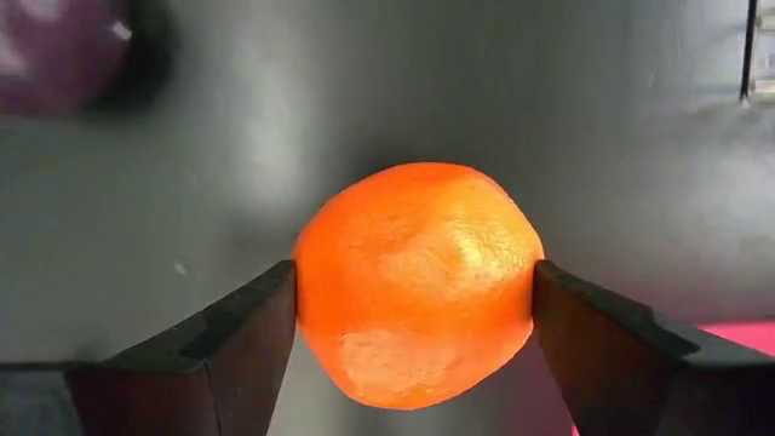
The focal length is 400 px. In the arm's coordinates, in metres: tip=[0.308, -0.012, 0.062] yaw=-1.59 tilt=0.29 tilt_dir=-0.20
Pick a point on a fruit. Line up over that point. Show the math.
Fruit: at (418, 252)
Spot straight below the gripper: (424, 283)
Gap right in the picture ≈ -0.003 m
Gap up in the picture ≈ 0.011 m
Picture right, in the arm's axes = (cos(yaw), sin(yaw)) = (cos(-1.59), sin(-1.59)) = (-0.019, -1.000)
Picture up, in the arm's axes = (-sin(yaw), cos(yaw)) = (1.000, -0.019)
Move = gap right × picture right + gap up × picture up = -0.003 × (-0.019, -1.000) + 0.011 × (1.000, -0.019) = (0.011, 0.003) m
Target = tip + move = (0.308, -0.012) + (0.011, 0.003) = (0.319, -0.009) m
Distance to move = √(0.011² + 0.003²) = 0.011 m
Already lined up (within 0.02 m)? 0.011 < 0.02, so yes
